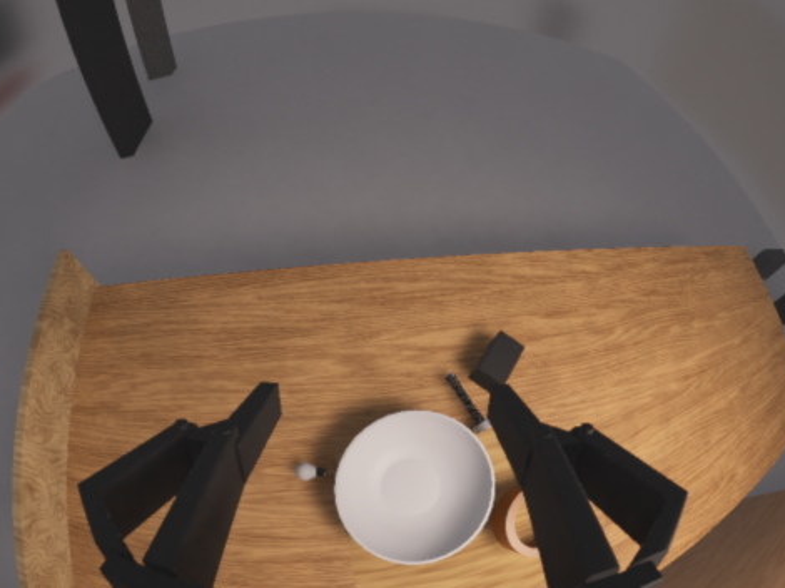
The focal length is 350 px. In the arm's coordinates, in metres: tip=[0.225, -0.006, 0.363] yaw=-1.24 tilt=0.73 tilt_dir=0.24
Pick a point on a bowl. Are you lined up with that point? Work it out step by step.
Bowl: pixel (415, 486)
Going straight down, the gripper lands at: (362, 454)
Offset right in the picture ≈ 0.068 m
Offset up in the picture ≈ -0.040 m
Picture right, in the arm's axes = (cos(yaw), sin(yaw)) = (cos(-1.24), sin(-1.24)) = (0.325, -0.946)
Picture up, in the arm's axes = (-sin(yaw), cos(yaw)) = (0.946, 0.325)
Move = offset right × picture right + offset up × picture up = 0.068 × (0.325, -0.946) + (-0.040) × (0.946, 0.325) = (-0.016, -0.077) m
Target = tip + move = (0.225, -0.006) + (-0.016, -0.077) = (0.209, -0.083) m
Distance to move = √((-0.016)² + (-0.077)²) = 0.079 m
Lined up (within 0.02 m)? 0.079 ≥ 0.02, so no
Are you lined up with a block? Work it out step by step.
Block: pixel (496, 361)
Going straight down, the gripper lands at: (362, 454)
Offset right in the picture ≈ 0.172 m
Offset up in the picture ≈ 0.115 m
Picture right, in the arm's axes = (cos(yaw), sin(yaw)) = (cos(-1.24), sin(-1.24)) = (0.325, -0.946)
Picture up, in the arm's axes = (-sin(yaw), cos(yaw)) = (0.946, 0.325)
Move = offset right × picture right + offset up × picture up = 0.172 × (0.325, -0.946) + 0.115 × (0.946, 0.325) = (0.165, -0.125) m
Target = tip + move = (0.225, -0.006) + (0.165, -0.125) = (0.390, -0.131) m
Distance to move = √(0.165² + (-0.125)²) = 0.207 m
Lined up (within 0.02 m)? 0.207 ≥ 0.02, so no
